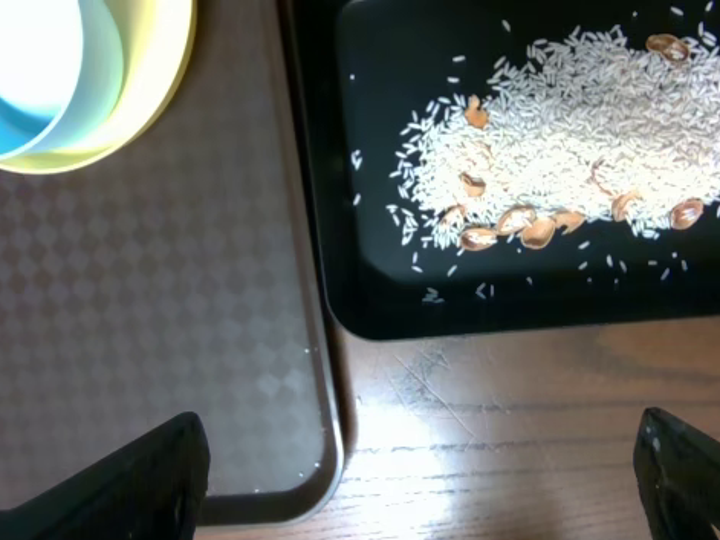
**Please estimate how far the yellow plate at (156, 22) lies ahead of the gripper tips along its pointing axis.**
about 9.0 inches

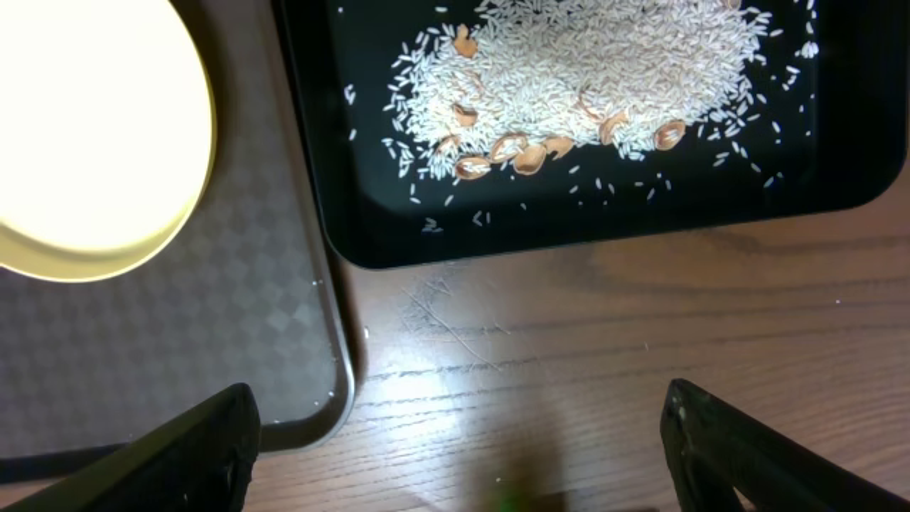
**Please estimate how far the black tray at (839, 165) lies ahead of the gripper tips along its pointing axis.**
about 6.7 inches

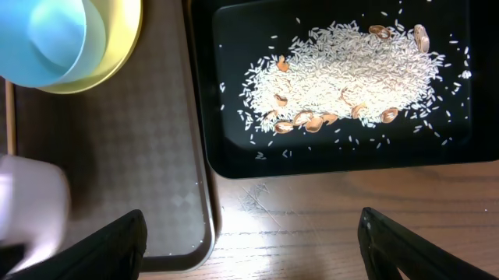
**Please estimate how far the yellow plate at (120, 12) lies ahead of the gripper tips along its pointing axis.**
about 9.2 inches

